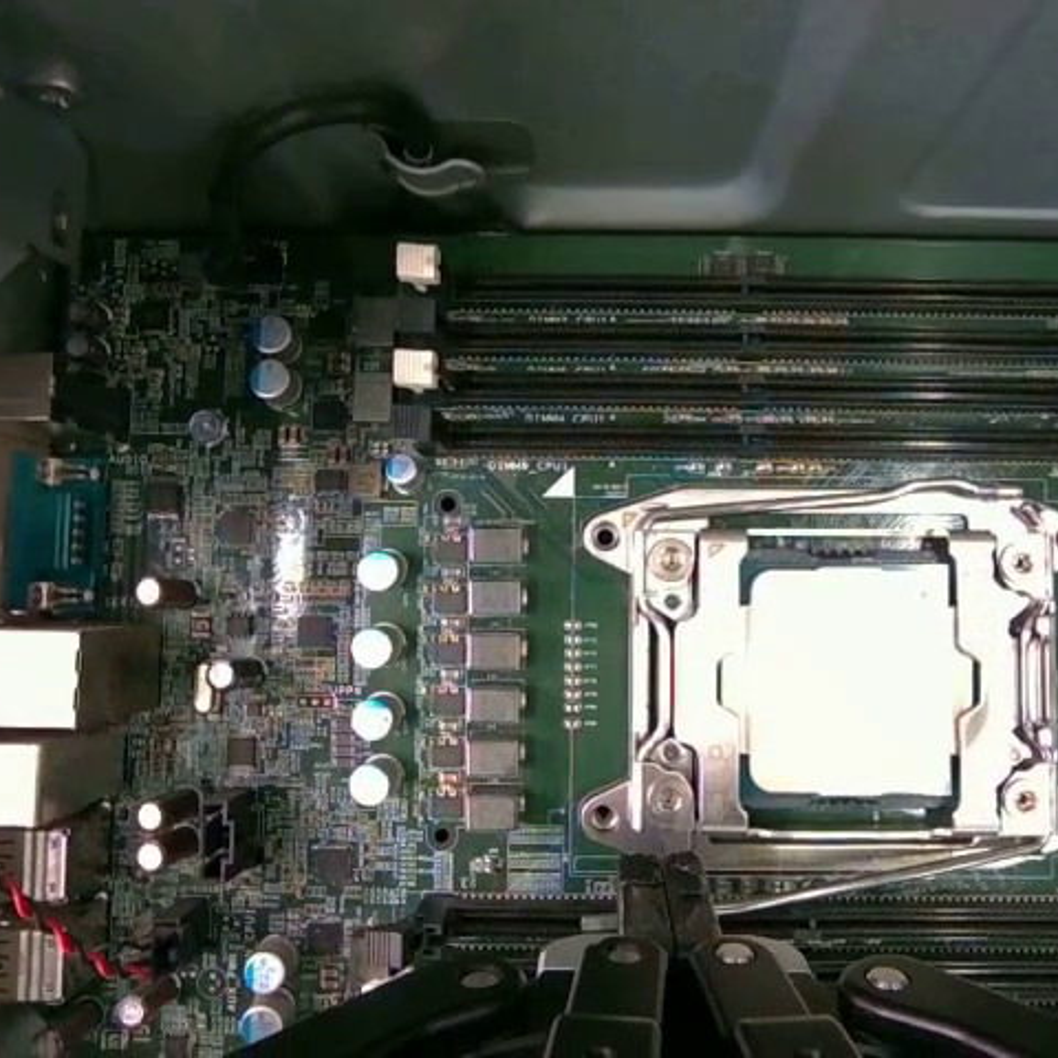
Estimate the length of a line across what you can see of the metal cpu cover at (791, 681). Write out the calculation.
True span ≈ 8.3 cm
Edges: (628, 685), (1053, 675)
Apparent span = √((1053 - 628)² + (685 - 675)²) = 425 px
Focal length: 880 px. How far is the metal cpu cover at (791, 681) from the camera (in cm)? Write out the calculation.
Distance from the camera = focal length × true span / apparent span = 880 × 8.3 / 425 = 17.2 cm
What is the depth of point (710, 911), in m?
0.13
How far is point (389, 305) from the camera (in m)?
0.17
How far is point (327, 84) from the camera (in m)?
0.14
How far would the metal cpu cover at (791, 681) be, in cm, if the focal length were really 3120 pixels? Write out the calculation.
Distance from the camera = focal length × true span / apparent span = 3120 × 8.3 / 425 = 60.9 cm
